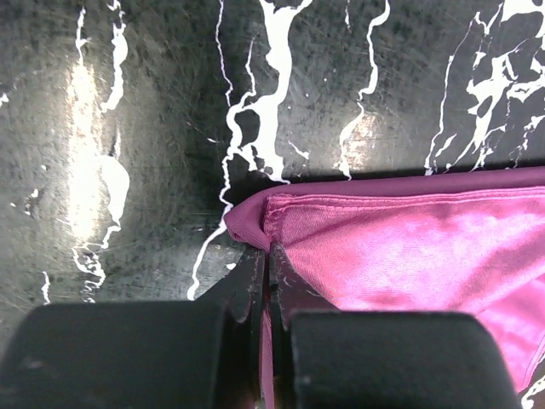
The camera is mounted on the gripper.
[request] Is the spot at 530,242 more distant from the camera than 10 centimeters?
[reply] yes
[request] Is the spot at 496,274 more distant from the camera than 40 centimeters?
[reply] no
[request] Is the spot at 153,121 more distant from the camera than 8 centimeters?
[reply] yes
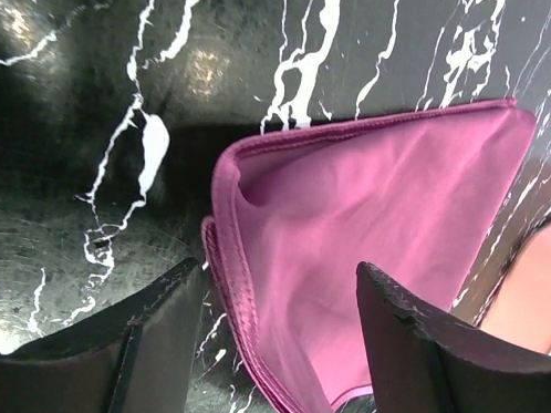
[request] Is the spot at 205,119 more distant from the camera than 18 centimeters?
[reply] no
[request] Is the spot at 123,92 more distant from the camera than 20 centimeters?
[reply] no
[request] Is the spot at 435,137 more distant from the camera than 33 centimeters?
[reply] no
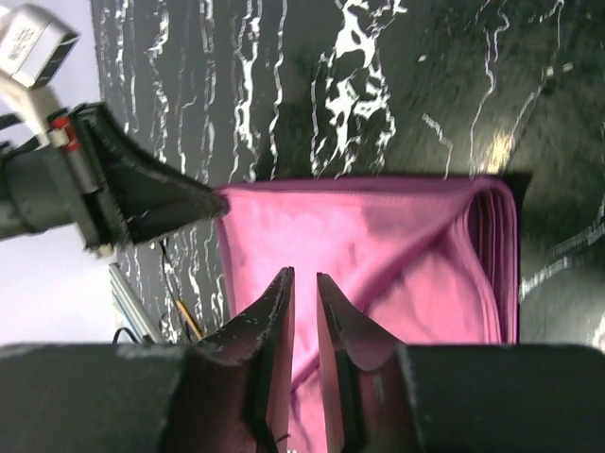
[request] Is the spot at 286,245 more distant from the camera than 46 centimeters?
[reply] no
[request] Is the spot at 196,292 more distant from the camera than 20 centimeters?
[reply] yes
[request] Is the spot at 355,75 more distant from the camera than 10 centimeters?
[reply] yes
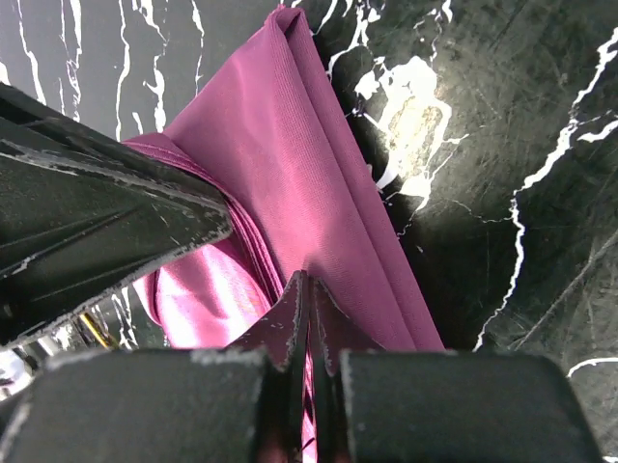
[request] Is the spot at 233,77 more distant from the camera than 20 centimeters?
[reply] no
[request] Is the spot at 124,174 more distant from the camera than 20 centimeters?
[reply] no
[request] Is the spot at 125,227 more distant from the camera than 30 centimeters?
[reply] no
